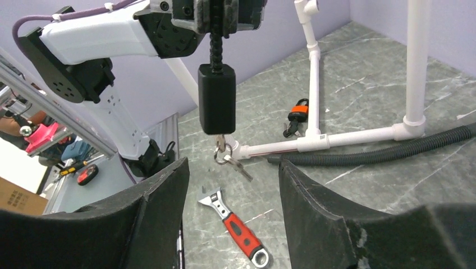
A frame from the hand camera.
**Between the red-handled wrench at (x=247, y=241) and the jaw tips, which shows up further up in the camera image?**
The jaw tips.

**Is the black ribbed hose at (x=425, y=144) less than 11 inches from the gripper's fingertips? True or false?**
False.

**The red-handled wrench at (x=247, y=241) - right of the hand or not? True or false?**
True.

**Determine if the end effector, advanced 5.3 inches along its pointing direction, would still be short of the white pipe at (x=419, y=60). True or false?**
True.

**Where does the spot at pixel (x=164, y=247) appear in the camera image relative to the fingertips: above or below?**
Below.

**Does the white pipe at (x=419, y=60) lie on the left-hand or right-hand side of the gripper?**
Right.

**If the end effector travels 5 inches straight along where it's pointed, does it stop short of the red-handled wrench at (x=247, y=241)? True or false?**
False.

